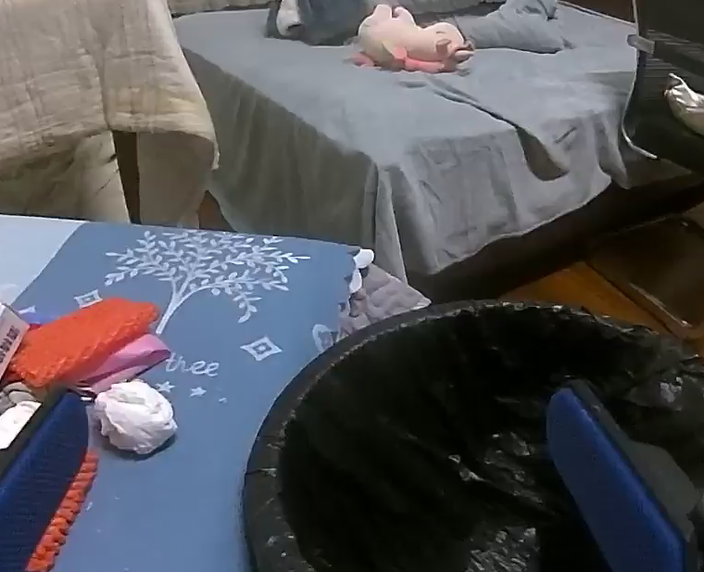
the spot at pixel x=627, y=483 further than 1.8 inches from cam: yes
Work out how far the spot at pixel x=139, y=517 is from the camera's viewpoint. 13 inches
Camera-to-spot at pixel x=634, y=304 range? 52 inches
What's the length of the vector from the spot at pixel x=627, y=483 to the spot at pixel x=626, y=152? 56 inches
